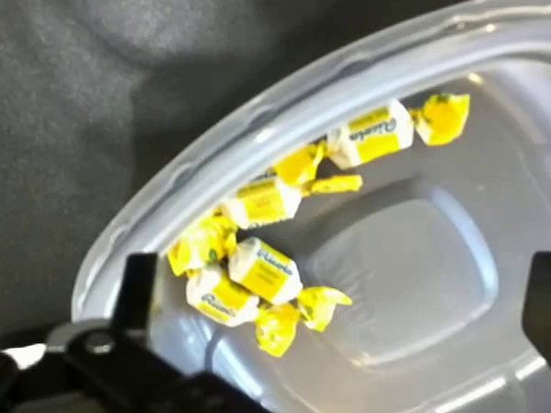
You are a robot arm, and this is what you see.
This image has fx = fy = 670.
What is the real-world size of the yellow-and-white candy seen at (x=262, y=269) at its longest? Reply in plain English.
I'd guess 2.6 centimeters.
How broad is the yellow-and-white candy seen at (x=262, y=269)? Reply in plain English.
1.6 centimeters or so.
